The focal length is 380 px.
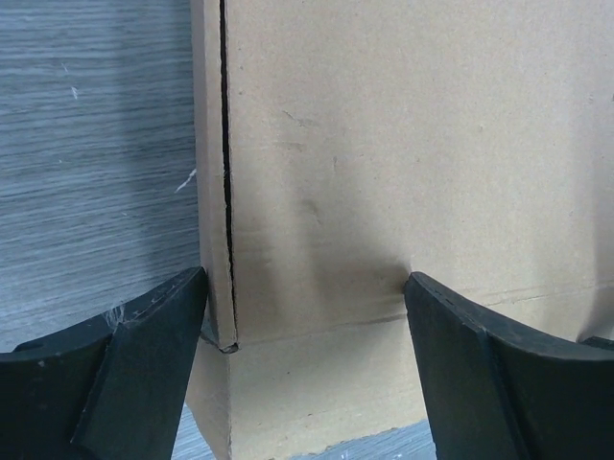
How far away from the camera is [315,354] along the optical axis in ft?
0.456

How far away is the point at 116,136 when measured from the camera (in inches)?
6.30

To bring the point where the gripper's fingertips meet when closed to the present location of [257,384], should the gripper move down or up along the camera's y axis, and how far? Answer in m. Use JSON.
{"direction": "down", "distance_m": 0.037}

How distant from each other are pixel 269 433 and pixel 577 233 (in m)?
0.173

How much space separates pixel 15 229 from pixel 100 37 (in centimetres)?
8.6

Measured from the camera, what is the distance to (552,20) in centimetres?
17.0

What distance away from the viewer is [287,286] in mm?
132

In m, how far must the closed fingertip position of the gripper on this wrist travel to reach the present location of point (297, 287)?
0.016

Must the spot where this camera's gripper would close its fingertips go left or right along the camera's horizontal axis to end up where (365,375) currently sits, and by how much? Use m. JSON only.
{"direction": "right", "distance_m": 0.025}

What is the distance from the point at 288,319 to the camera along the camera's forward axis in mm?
134

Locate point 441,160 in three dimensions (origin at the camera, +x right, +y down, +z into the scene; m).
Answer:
(0.054, -0.029, 0.152)

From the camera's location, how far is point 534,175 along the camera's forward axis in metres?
0.171

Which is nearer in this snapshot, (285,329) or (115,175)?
(285,329)

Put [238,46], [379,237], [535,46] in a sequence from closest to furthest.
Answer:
[238,46]
[379,237]
[535,46]

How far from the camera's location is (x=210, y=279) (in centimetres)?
13.3

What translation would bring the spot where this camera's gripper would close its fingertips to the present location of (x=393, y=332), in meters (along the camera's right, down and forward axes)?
(0.037, 0.024, 0.002)

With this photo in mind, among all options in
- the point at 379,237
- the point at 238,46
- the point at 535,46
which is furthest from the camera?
the point at 535,46

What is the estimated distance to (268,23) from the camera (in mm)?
122

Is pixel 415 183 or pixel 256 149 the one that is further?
pixel 415 183

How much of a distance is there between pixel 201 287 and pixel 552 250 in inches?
6.42

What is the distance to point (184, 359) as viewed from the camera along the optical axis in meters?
0.125

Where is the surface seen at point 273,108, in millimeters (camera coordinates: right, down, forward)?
(-11, -41, 126)

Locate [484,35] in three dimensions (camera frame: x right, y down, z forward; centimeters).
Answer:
(7.4, -8.2, 15.5)

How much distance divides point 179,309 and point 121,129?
3.49 inches

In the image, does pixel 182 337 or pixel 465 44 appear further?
pixel 465 44

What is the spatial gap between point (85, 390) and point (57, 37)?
0.145m

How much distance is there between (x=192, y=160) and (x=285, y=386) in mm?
106
